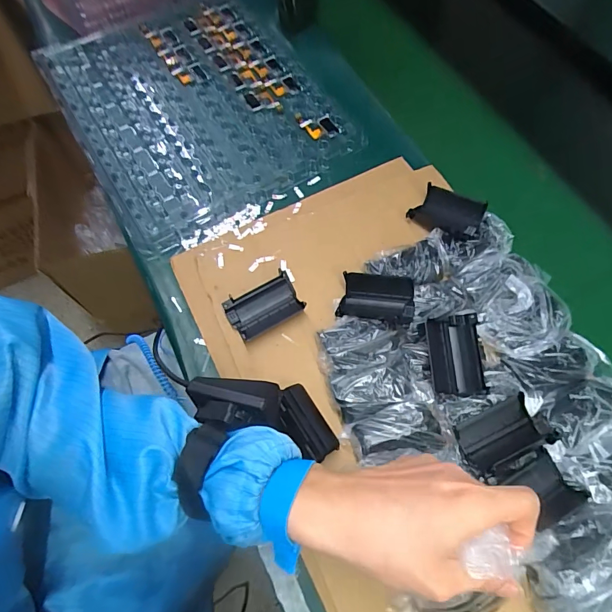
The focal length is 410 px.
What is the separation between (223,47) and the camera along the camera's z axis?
0.585 metres

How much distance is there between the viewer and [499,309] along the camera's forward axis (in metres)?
0.390

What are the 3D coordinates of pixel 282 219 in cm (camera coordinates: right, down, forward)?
(-2.6, -9.8, 46.6)

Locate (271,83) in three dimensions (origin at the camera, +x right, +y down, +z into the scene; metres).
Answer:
(-0.046, -0.299, 0.557)

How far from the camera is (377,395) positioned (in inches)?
13.94

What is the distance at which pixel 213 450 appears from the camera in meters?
0.276

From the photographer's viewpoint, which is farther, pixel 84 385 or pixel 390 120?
pixel 390 120

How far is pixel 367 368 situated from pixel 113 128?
0.440 meters

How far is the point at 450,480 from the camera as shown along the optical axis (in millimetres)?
252

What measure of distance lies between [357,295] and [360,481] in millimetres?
190

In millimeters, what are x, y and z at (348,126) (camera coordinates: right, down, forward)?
(53, -222, 511)

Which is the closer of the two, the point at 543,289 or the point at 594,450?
the point at 594,450

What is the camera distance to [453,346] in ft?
1.209

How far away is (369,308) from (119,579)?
0.349 meters

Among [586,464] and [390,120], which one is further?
[390,120]

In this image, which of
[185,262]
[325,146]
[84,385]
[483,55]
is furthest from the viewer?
[483,55]

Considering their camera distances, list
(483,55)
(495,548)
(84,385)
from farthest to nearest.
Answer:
(483,55), (84,385), (495,548)

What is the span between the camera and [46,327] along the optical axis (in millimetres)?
348

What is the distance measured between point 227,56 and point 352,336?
45.1 cm

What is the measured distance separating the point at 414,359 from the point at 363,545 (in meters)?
0.177

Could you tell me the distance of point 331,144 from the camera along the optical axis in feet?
1.668

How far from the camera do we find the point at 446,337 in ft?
1.214
